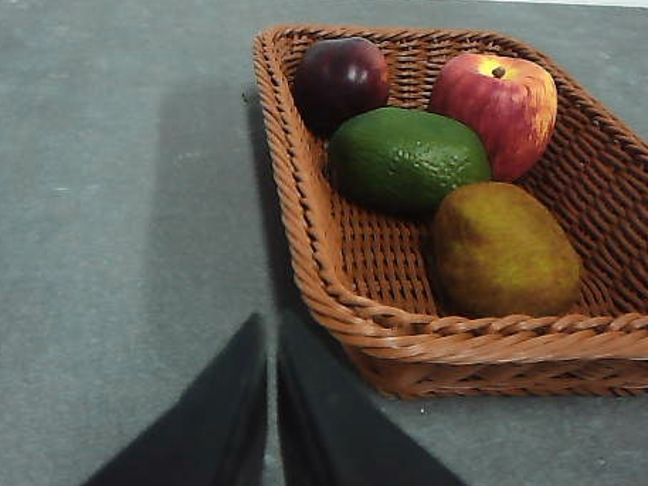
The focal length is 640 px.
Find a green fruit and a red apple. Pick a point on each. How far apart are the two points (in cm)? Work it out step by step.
Green fruit: at (396, 160), depth ≈ 32.6 cm
Red apple: at (504, 97), depth ≈ 34.8 cm
Offset across the image ≈ 7.1 cm
Depth offset = 34.8 - 32.6 = 2.2 cm
Straight-line distance = √(offset across the image² + depth offset²) = √(7.1² + 2.2²) = 7.4 cm
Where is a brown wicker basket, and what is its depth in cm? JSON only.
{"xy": [638, 224], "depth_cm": 30.8}
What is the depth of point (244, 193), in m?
0.379
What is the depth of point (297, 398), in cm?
9.2
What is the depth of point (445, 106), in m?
0.366
